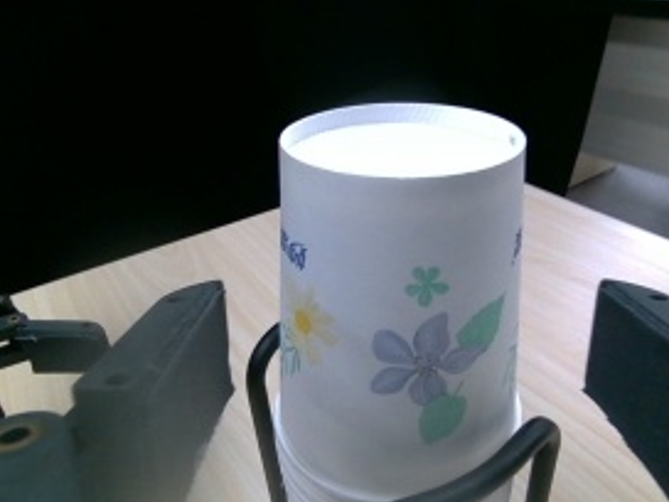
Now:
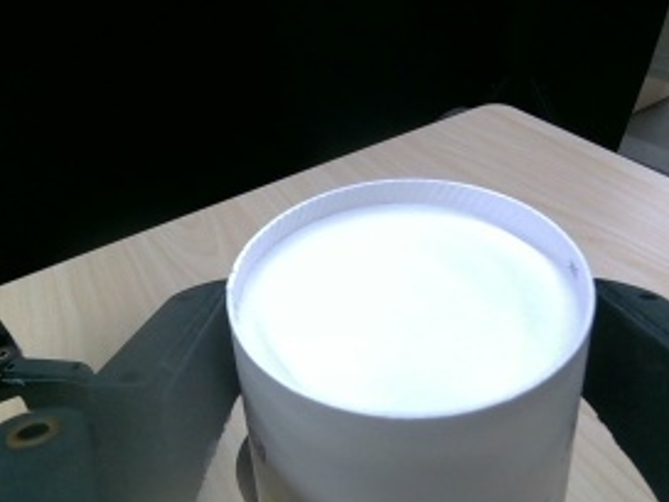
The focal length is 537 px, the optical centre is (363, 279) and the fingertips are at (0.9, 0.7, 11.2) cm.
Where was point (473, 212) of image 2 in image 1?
[444, 130]
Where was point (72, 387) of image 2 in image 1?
[83, 342]
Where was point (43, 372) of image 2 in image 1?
[54, 329]
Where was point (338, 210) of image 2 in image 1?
[335, 126]
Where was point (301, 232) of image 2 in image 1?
[308, 139]
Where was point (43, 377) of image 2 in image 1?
[54, 333]
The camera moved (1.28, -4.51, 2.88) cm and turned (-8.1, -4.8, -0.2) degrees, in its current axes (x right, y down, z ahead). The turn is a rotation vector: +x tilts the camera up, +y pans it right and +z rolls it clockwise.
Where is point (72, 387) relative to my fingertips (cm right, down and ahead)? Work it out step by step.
Match in image 1: (83, 342)
Lens distortion: small
Without the rotation = (83, 342) rotated by (8.1, 4.8, 0.2) degrees = (139, 264)
Shift in y = 264 - 387 = -123 px
Pixels from centre = 264 - 279 = -15 px
Depth = (focal length * move down - pixels from centre * move ahead) / shift = (537 * (-4.51) - (-15) * 2.88) / (-123) = (-2421.87 - (-43.2)) / (-123) = -2378.67 / (-123) = 19.3 cm
Right of the camera = (x - centre x) * depth / focal length = (72 - 363) * 19.3 / 537 = -10.5 cm
Down from the camera = (y - centre y) * depth / focal length = (387 - 279) * 19.3 / 537 = 3.9 cm
Offset = (right, down, depth) - fingertips = (-10.5, 3.9, 19.3) - (0.9, 0.7, 11.2) = (-11.4, 3.2, 8.1) cm
Would the fingertips close on that exact spot? no
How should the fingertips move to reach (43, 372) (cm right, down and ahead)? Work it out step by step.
Match in image 1: (54, 329)
Lens distortion: small
Without the rotation = (54, 329) rotated by (8.1, 4.8, 0.2) degrees = (112, 251)
Shift in y = 251 - 372 = -121 px
Pixels from centre = 251 - 279 = -28 px
Depth = (focal length * move down - pixels from centre * move ahead) / shift = (537 * (-4.51) - (-28) * 2.88) / (-121) = (-2421.87 - (-80.64)) / (-121) = -2341.23 / (-121) = 19.3 cm
Right of the camera = (x - centre x) * depth / focal length = (43 - 363) * 19.3 / 537 = -11.5 cm
Down from the camera = (y - centre y) * depth / focal length = (372 - 279) * 19.3 / 537 = 3.3 cm
Offset = (right, down, depth) - fingertips = (-11.5, 3.3, 19.3) - (0.9, 0.7, 11.2) = (-12.4, 2.6, 8.1) cm
Would the fingertips close on that exact spot? no
